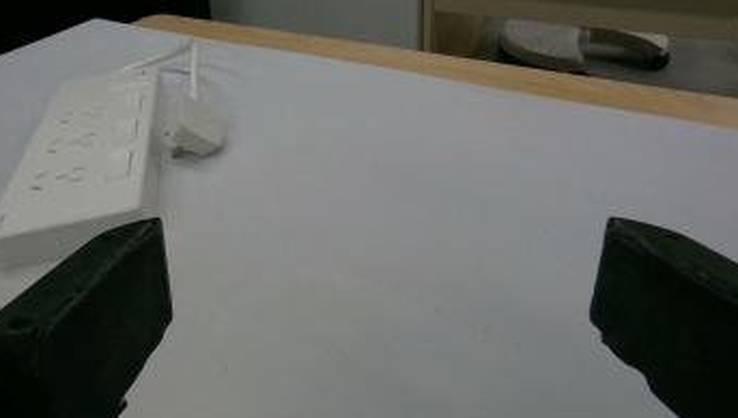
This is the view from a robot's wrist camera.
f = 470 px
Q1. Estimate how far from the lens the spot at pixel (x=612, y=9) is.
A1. 1208 millimetres.

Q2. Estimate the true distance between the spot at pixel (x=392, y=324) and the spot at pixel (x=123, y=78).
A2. 325 millimetres.

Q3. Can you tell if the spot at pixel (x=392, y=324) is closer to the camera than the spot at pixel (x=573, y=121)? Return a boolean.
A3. True

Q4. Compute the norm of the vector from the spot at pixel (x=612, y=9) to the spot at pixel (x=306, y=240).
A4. 1256 millimetres.

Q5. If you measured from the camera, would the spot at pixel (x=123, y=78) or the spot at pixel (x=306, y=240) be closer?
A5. The spot at pixel (x=306, y=240).

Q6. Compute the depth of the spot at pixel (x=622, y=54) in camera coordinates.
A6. 1652 millimetres.

